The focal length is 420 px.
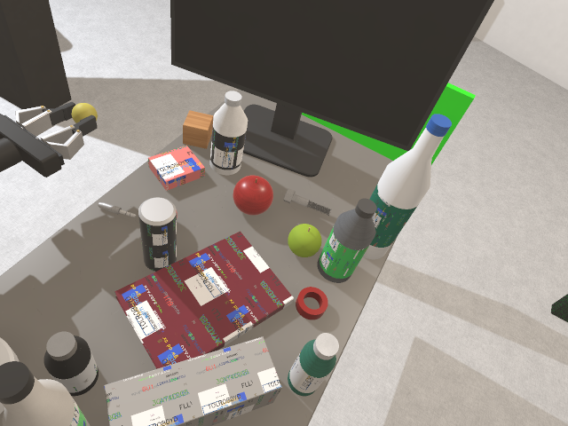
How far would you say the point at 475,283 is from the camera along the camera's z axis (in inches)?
65.97

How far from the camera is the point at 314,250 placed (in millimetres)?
736

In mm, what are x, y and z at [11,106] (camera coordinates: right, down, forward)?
(-1175, -457, 1801)

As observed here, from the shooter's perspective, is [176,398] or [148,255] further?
[148,255]

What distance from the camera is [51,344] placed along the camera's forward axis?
0.480 meters

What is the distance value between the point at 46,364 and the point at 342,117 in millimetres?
661

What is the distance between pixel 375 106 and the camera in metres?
0.821

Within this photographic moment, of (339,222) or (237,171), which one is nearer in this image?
(339,222)

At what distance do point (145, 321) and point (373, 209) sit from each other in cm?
37.7

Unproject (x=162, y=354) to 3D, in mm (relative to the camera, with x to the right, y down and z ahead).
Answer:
(-171, 200, 592)

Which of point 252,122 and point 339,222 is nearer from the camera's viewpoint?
point 339,222

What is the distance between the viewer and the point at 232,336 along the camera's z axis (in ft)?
2.059

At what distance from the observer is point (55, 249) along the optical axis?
0.681 m

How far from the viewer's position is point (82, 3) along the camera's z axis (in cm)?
243.5

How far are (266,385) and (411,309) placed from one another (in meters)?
1.123

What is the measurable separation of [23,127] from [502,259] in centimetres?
178.9

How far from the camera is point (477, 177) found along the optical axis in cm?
211.5

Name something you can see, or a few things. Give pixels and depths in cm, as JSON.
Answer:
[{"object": "monitor", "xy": [327, 66], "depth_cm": 79.4}, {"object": "box", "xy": [176, 167], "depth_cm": 81.0}, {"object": "bottle", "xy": [313, 365], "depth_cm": 53.4}, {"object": "plug", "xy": [114, 209], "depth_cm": 73.8}]
